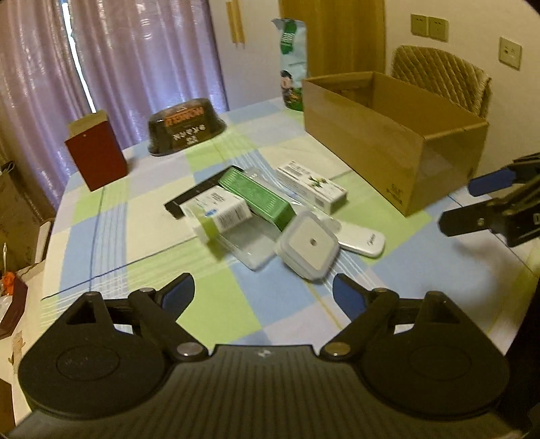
the barcode box at column 327, row 196 how wide -> 0.046 m
Looking at this photo, is the barcode box at column 327, row 196 or the dark bowl-shaped package at column 179, row 127 farther from where the picture was taken? -> the dark bowl-shaped package
